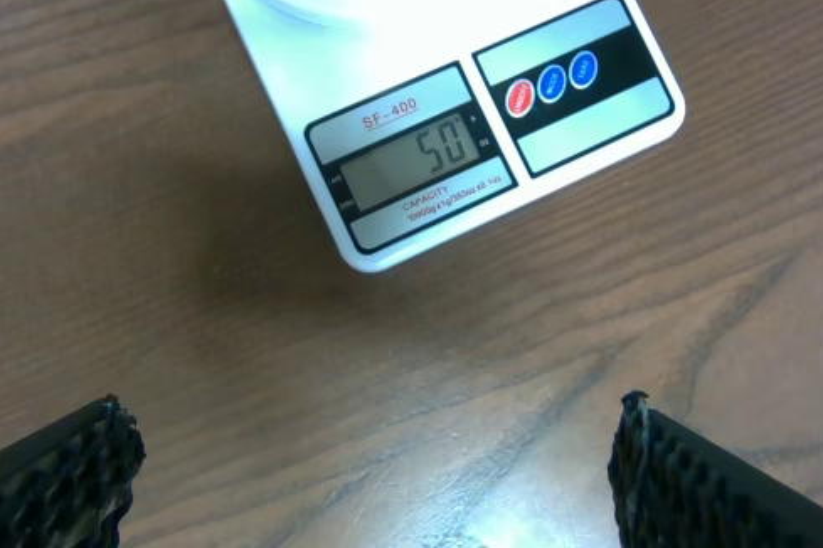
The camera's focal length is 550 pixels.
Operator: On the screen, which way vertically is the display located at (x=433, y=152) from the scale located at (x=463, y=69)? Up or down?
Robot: Down
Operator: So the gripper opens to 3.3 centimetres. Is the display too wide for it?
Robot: No
